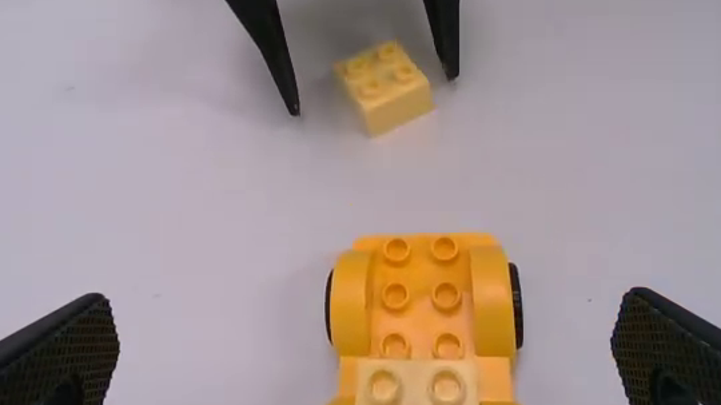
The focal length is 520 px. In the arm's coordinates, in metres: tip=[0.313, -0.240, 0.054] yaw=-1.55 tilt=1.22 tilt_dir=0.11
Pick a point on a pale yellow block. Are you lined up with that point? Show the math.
Pale yellow block: pixel (414, 402)
Where the gripper would land, going straight down: (414, 401)
Offset right in the picture ≈ 0.000 m
Offset up in the picture ≈ 0.000 m
Picture right, in the arm's axes = (cos(yaw), sin(yaw)) = (cos(-1.55), sin(-1.55)) = (0.021, -1.000)
Picture up, in the arm's axes = (-sin(yaw), cos(yaw)) = (1.000, 0.021)
Move = offset right × picture right + offset up × picture up = 0.000 × (0.021, -1.000) + 0.000 × (1.000, 0.021) = (0.000, 0.000) m
Target = tip + move = (0.313, -0.240) + (0.000, 0.000) = (0.313, -0.240) m
Distance to move = √(0.000² + 0.000²) = 0.000 m
Lined up (within 0.02 m)? 0.000 < 0.02, so yes
